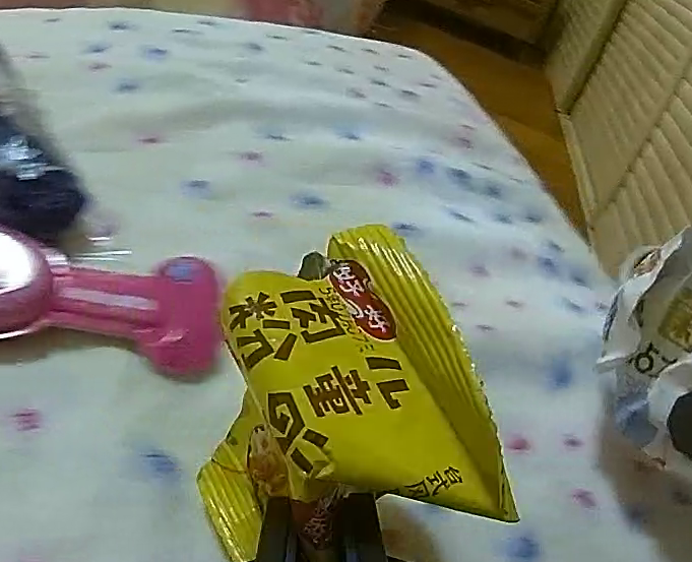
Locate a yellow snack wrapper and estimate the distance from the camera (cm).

(x=361, y=401), 10.5 cm

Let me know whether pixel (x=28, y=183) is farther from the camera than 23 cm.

nope

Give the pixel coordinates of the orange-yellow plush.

no orange-yellow plush in view

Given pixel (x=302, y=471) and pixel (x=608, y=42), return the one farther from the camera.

pixel (x=608, y=42)

